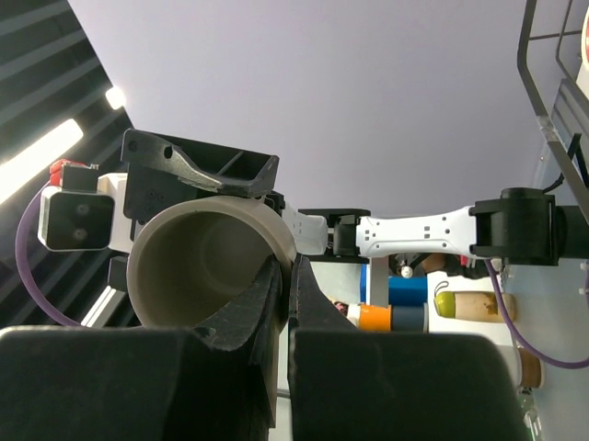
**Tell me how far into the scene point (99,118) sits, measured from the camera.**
2.862 m

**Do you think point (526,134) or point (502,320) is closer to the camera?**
point (526,134)

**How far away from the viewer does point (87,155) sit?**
2.744 m

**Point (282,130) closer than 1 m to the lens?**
yes

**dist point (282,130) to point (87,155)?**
2.558 m

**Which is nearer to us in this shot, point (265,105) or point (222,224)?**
point (222,224)

